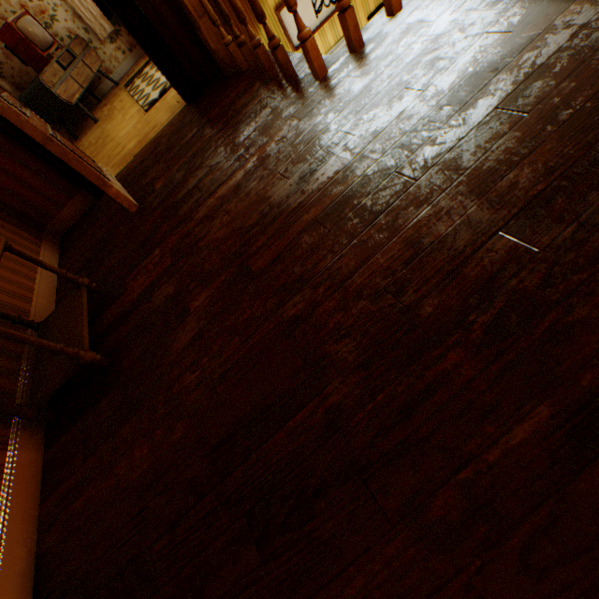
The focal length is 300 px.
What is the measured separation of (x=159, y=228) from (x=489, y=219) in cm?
214

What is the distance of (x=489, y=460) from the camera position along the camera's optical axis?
2.43 feet

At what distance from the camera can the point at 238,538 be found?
0.95 meters

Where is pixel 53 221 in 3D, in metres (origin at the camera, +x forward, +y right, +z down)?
(3.34, -2.74, -0.87)

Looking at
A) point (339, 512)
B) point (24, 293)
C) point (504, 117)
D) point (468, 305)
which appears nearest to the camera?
point (339, 512)

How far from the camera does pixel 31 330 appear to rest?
2.21 m

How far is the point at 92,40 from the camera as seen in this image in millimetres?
6539

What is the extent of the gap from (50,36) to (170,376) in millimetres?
7688

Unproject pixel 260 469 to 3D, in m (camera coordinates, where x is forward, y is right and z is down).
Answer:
(1.02, -0.13, 0.58)

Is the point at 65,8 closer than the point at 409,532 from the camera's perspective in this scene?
No

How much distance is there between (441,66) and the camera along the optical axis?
5.00 ft

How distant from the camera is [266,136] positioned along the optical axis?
212cm

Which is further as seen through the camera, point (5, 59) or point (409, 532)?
point (5, 59)

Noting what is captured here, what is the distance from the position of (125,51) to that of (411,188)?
889 cm

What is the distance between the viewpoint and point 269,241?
5.12 ft

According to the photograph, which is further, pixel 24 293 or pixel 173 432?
pixel 24 293

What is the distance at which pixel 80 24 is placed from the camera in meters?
6.33

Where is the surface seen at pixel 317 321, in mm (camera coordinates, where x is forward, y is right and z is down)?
(1182, 72, 87)

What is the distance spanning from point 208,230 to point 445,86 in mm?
1489

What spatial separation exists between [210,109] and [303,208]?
219cm

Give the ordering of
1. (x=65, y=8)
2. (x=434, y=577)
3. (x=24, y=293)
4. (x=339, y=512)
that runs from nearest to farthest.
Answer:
1. (x=434, y=577)
2. (x=339, y=512)
3. (x=24, y=293)
4. (x=65, y=8)

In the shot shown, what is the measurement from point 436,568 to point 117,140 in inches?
217

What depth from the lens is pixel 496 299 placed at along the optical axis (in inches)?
35.5
